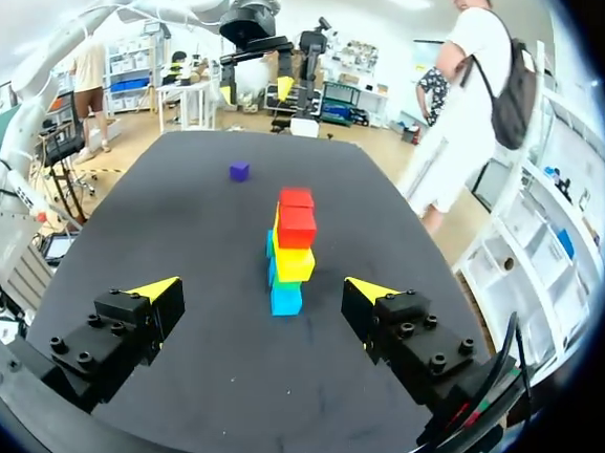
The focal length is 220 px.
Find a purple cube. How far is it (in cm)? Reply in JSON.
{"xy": [239, 169], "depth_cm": 44.8}
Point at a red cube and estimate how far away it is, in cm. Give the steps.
Pixel: (298, 229)
Edges: (295, 248), (298, 207)
Size in pixels = √((298 - 295)² + (248 - 207)²) = 41 px
True size ≈ 3.9 cm
Depth = focal length · true size / size in pixels = 220 · 3.9 / 41 = 20.9 cm
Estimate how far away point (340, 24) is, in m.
2.883
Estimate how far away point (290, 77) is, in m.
0.306
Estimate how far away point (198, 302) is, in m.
0.238
